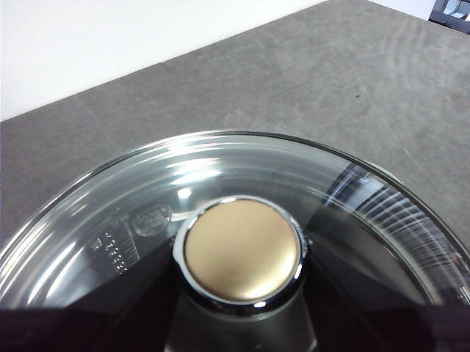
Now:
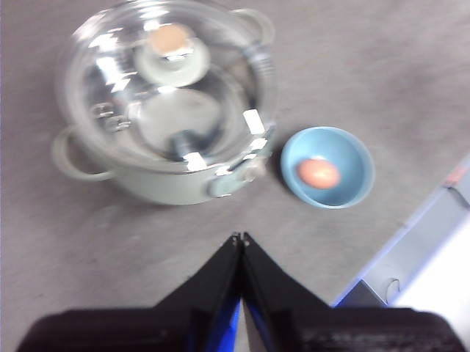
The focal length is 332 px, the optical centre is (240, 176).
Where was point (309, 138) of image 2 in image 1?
out of view
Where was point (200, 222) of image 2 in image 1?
out of view
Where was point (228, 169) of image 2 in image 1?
out of view
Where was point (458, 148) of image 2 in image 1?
out of view
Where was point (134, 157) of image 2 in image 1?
out of view
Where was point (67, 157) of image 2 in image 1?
out of view
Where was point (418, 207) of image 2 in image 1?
out of view
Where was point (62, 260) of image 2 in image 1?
out of view
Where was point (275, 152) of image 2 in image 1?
out of view
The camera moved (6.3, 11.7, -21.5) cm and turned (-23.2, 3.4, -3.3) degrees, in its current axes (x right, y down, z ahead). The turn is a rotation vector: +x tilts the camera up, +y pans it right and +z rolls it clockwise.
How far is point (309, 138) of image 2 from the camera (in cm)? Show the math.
In image 1: out of view, so can't triangulate
Depth by eye ≈ 47.5 cm
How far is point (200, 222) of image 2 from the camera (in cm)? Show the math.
In image 1: out of view, so can't triangulate
Depth by eye ≈ 46.7 cm
